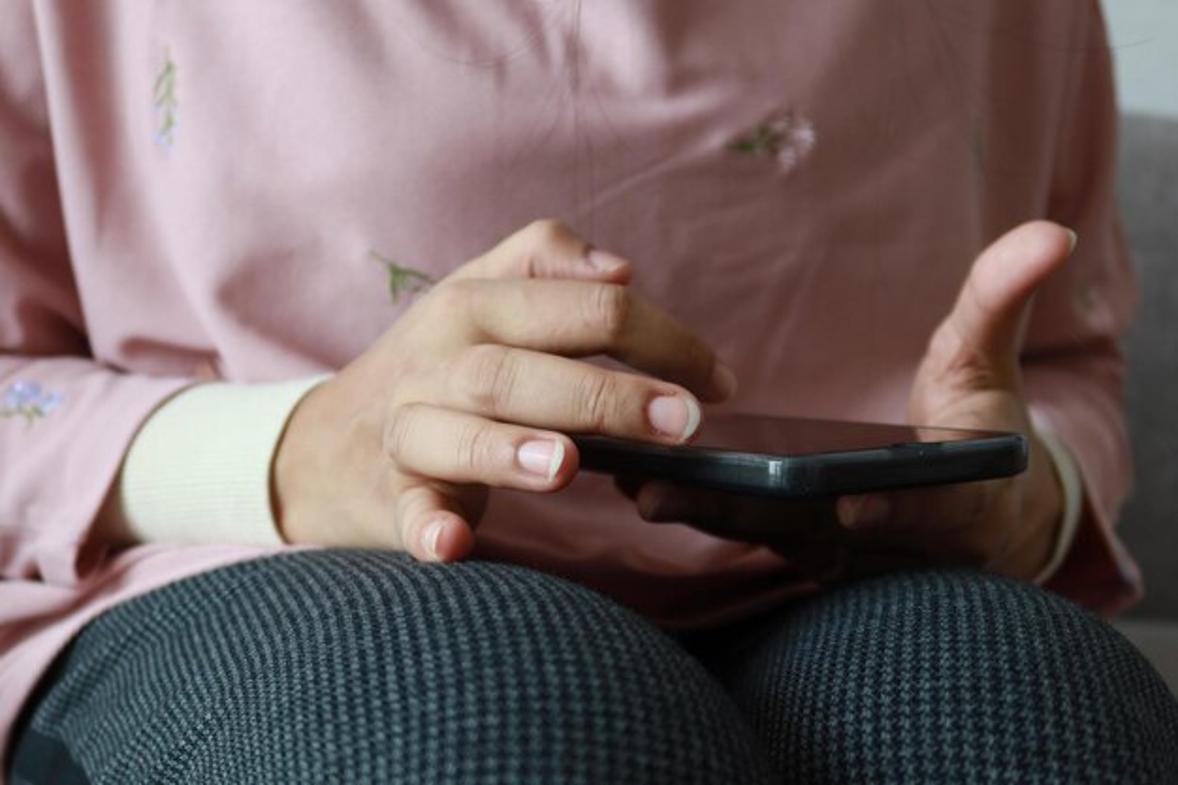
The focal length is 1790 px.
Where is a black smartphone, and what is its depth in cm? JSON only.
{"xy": [810, 456], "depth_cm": 50.4}
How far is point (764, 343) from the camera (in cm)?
70.8
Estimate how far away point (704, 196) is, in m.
0.689
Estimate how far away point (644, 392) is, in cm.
53.3
